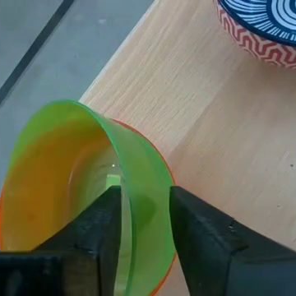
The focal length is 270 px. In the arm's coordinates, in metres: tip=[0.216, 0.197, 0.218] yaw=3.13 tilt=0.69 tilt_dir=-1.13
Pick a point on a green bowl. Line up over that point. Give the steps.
Green bowl: pixel (61, 164)
Where the gripper would land: (149, 198)
Error right in the image: about -0.075 m
Error up in the image: about 0.030 m
Image right, in the arm's axes = (cos(yaw), sin(yaw)) = (cos(3.13), sin(3.13)) = (-1.000, 0.012)
Image up, in the arm's axes = (-sin(yaw), cos(yaw)) = (-0.012, -1.000)
Move = error right * image right + error up * image up = -0.075 * (-1.000, 0.012) + 0.030 * (-0.012, -1.000) = (0.075, -0.031) m
Goal = tip + move = (0.216, 0.197) + (0.075, -0.031) = (0.291, 0.166) m
Distance to move = sqrt(0.075^2 + (-0.031)^2) = 0.081 m
Lined up already (within 0.02 m)? 0.081 >= 0.02, so no
